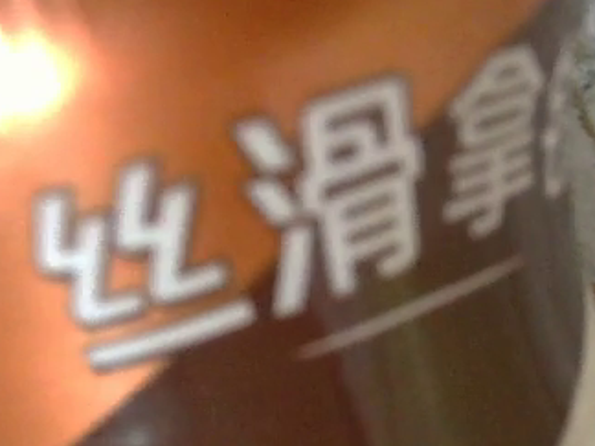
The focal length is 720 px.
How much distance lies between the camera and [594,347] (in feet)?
0.224

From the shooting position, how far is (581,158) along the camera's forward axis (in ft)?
0.197

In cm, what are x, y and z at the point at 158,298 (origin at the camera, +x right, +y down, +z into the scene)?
(-1.1, 0.6, 5.8)

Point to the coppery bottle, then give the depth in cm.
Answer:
(263, 270), 5.7 cm

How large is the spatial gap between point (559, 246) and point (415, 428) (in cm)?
2.1

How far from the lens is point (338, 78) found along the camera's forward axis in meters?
0.055

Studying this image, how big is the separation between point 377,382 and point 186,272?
0.71 inches

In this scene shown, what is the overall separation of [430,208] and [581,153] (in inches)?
0.56

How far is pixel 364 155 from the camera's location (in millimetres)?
56

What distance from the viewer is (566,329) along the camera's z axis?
0.066m

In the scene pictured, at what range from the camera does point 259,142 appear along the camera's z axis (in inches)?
2.17

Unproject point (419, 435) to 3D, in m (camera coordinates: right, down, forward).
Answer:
(0.010, 0.018, 0.060)

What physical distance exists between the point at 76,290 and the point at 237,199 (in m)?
0.015

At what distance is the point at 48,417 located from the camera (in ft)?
0.204

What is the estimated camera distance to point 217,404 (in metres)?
0.058
